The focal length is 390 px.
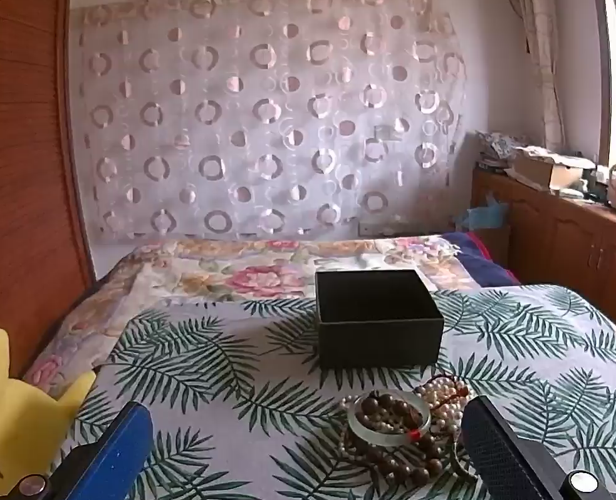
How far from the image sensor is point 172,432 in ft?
0.978

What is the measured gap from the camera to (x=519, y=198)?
1834 millimetres

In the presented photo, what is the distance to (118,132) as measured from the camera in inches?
77.93

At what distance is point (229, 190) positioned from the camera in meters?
2.179

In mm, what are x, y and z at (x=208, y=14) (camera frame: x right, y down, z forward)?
(-551, -1353, 1836)

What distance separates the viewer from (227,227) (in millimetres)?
2247

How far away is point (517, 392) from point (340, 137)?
199.1cm

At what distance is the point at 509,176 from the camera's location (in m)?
1.958

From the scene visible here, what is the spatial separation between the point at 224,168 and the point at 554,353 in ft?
6.561

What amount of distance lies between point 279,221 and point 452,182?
1096 millimetres

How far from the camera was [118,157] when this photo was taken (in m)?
2.023

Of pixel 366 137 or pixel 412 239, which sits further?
pixel 366 137

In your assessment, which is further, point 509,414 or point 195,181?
point 195,181

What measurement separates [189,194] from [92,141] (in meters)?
0.697

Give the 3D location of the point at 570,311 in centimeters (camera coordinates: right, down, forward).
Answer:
(38.9, 8.0, 47.0)

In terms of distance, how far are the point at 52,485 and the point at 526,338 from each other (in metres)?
0.490

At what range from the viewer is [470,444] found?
0.308 ft

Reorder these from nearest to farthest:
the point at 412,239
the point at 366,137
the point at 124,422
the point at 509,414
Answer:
the point at 124,422
the point at 509,414
the point at 412,239
the point at 366,137

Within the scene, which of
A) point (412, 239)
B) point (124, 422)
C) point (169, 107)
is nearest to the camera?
point (124, 422)

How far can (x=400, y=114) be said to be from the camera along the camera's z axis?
2.126 m

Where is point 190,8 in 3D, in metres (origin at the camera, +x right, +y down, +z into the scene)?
(-0.652, -1.396, 1.810)

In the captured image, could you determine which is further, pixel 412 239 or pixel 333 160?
pixel 333 160

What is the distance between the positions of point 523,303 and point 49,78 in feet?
4.613
